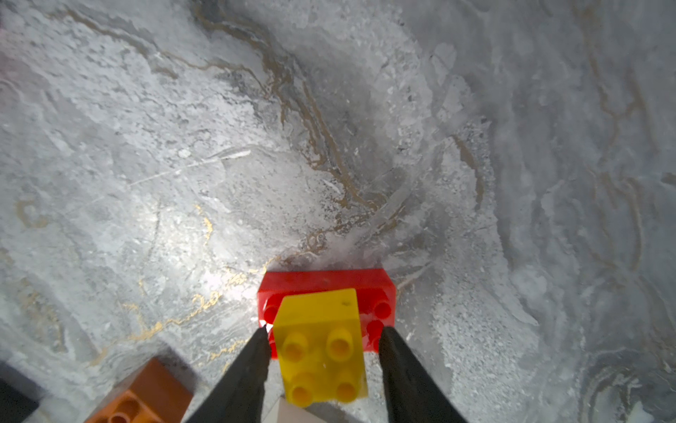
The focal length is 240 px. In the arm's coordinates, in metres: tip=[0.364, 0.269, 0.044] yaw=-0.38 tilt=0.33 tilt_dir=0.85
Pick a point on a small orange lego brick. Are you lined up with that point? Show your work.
Small orange lego brick: pixel (151, 398)
Spot straight below the gripper: (329, 341)
Error right in the image ≈ -0.083 m
Error up in the image ≈ -0.040 m
Image right, in the arm's axes = (cos(yaw), sin(yaw)) = (cos(-0.38), sin(-0.38)) = (0.929, -0.371)
Image up, in the arm's axes = (-sin(yaw), cos(yaw)) = (0.371, 0.929)
Move = error right × image right + error up × image up = -0.083 × (0.929, -0.371) + (-0.040) × (0.371, 0.929) = (-0.092, -0.006) m
Target = tip + move = (0.364, 0.269) + (-0.092, -0.006) = (0.272, 0.263) m
Distance to move = √((-0.092)² + (-0.006)²) = 0.092 m
Lined up (within 0.02 m)? 0.092 ≥ 0.02, so no
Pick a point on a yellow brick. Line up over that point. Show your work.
Yellow brick: pixel (318, 328)
Spot straight below the gripper: (329, 341)
Error right in the image ≈ -0.005 m
Error up in the image ≈ 0.012 m
Image right, in the arm's axes = (cos(yaw), sin(yaw)) = (cos(-0.38), sin(-0.38)) = (0.929, -0.371)
Image up, in the arm's axes = (-sin(yaw), cos(yaw)) = (0.371, 0.929)
Move = error right × image right + error up × image up = -0.005 × (0.929, -0.371) + 0.012 × (0.371, 0.929) = (0.000, 0.013) m
Target = tip + move = (0.364, 0.269) + (0.000, 0.013) = (0.364, 0.282) m
Distance to move = √(0.000² + 0.013²) = 0.013 m
Lined up already (within 0.02 m)? 0.013 < 0.02, so yes
